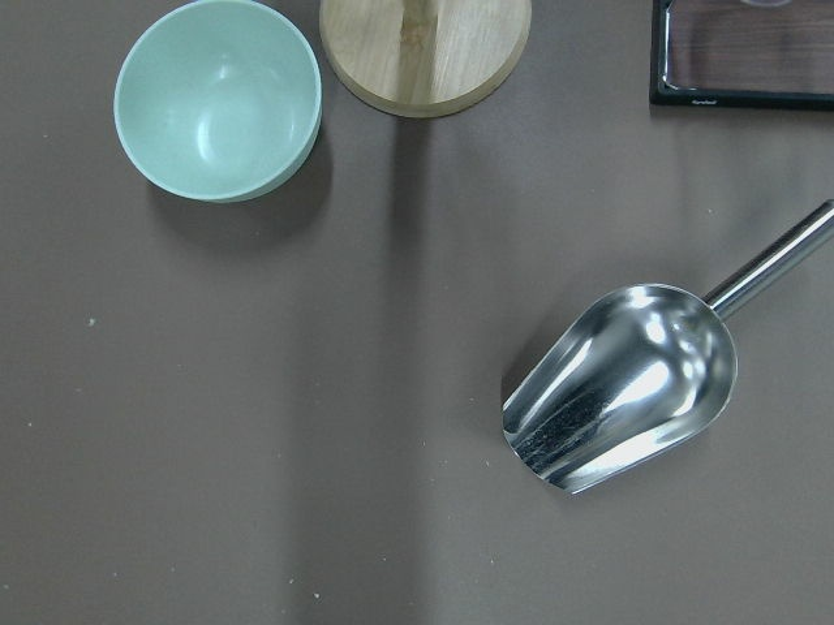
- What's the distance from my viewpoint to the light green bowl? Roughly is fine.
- 43 centimetres
